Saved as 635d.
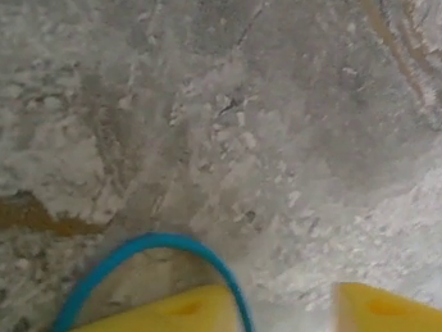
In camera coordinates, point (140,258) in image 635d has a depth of 0.079 m.
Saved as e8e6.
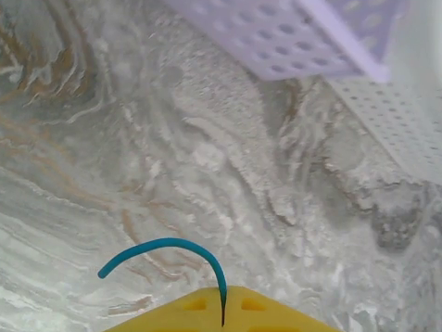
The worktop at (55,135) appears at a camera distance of 0.159 m.
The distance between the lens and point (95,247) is 0.171 m.
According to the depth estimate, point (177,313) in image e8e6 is 0.075 m from the camera.
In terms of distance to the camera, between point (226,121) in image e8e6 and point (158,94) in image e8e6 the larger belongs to point (226,121) in image e8e6.
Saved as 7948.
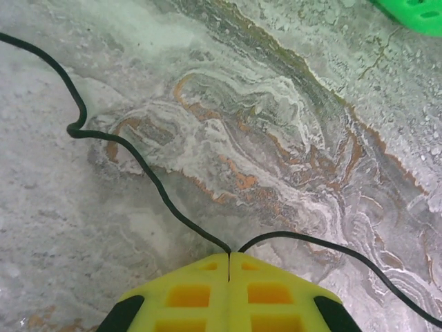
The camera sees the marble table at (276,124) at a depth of 0.098 m.
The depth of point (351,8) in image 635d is 0.084 m.
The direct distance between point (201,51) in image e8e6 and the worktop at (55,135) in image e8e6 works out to 0.095 m.
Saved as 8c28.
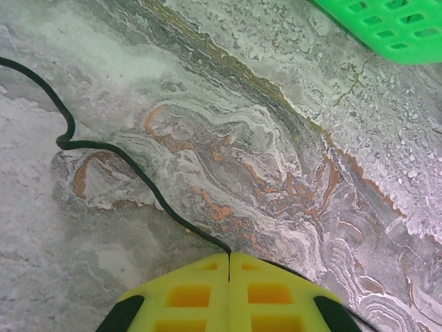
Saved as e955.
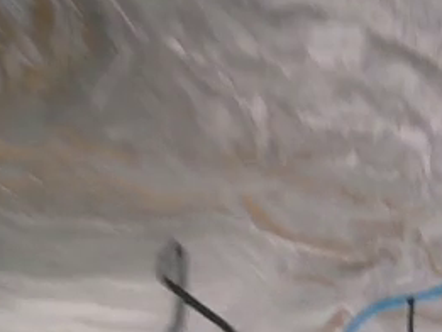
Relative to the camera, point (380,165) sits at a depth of 0.220 m.
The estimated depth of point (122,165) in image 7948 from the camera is 0.082 m.
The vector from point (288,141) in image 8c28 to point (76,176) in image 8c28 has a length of 0.072 m.
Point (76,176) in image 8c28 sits 0.077 m from the camera.
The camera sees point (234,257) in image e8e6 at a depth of 0.229 m.
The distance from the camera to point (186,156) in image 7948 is 0.088 m.
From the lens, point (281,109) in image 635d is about 0.084 m away.
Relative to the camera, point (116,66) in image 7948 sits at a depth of 0.080 m.
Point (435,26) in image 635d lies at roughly 0.101 m from the camera.
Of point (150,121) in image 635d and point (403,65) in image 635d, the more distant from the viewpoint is point (403,65) in image 635d.
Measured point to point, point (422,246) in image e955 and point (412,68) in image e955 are 0.061 m apart.
